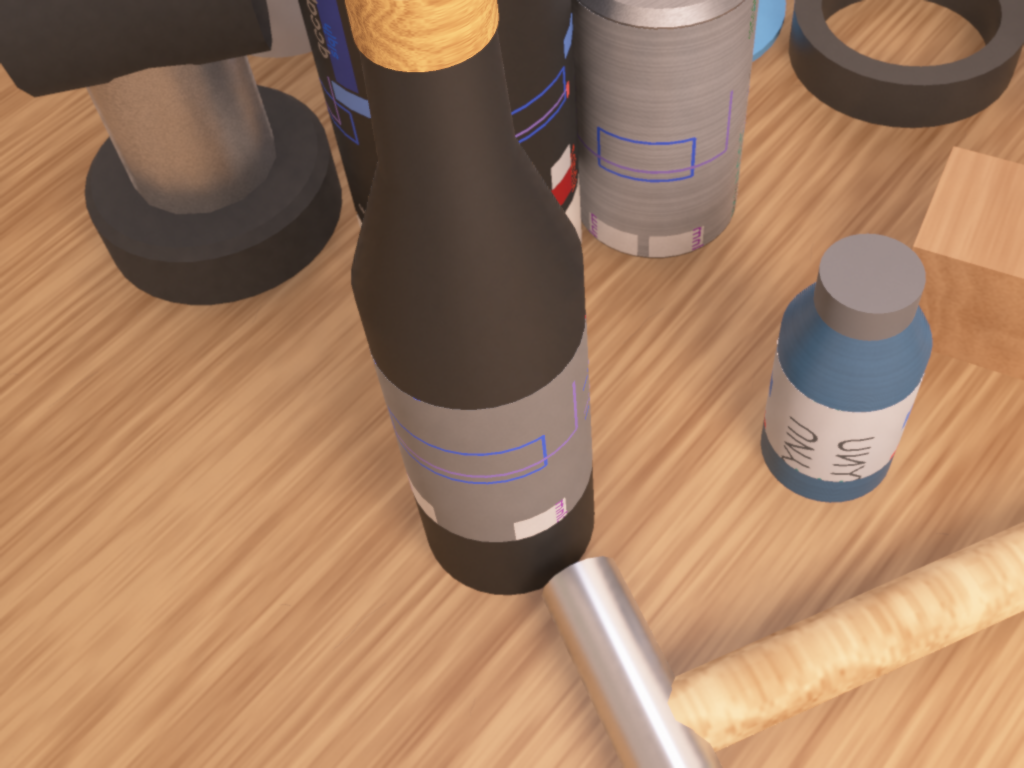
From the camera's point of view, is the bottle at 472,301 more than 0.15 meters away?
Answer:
yes
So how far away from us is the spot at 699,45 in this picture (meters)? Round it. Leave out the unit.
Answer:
0.39
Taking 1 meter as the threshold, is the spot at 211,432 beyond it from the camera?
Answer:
no
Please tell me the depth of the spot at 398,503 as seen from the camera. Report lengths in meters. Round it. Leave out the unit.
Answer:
0.42
